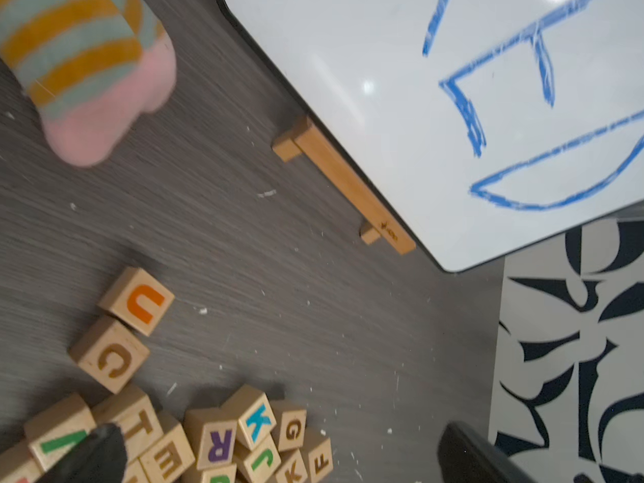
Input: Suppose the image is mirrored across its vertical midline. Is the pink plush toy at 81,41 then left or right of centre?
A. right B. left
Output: A
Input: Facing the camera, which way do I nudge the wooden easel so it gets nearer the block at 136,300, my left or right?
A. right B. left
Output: A
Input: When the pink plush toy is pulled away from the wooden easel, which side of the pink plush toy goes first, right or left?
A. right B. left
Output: B
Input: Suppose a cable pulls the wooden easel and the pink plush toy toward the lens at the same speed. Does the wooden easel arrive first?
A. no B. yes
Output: A
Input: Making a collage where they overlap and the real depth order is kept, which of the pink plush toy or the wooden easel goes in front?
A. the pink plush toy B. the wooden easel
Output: A
